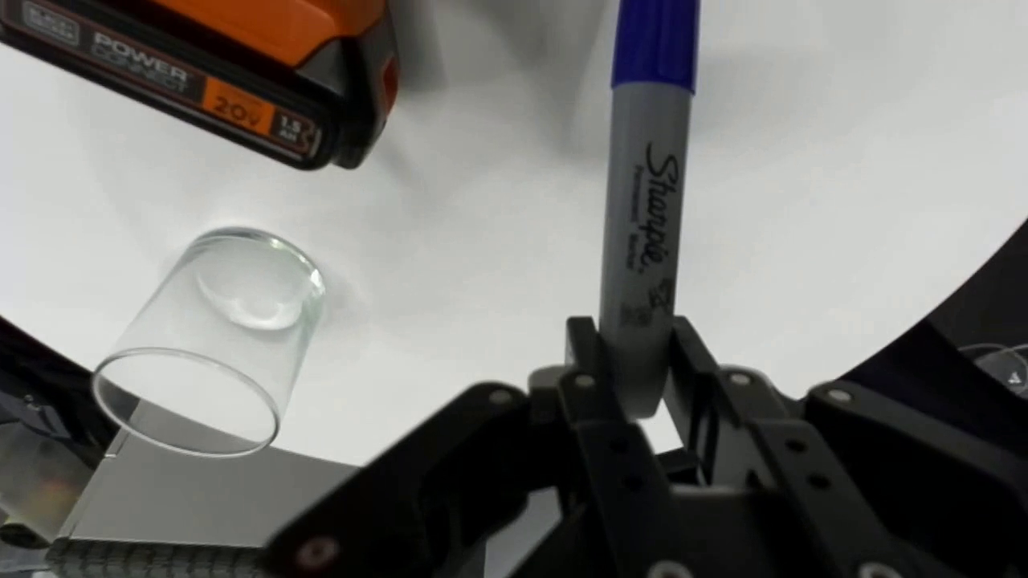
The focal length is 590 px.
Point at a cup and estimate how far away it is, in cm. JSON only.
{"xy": [194, 378], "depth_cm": 27.4}
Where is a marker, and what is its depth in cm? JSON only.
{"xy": [658, 22], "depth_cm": 13.4}
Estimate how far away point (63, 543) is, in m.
0.987
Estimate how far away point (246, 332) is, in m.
0.282
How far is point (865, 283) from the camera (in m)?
0.332
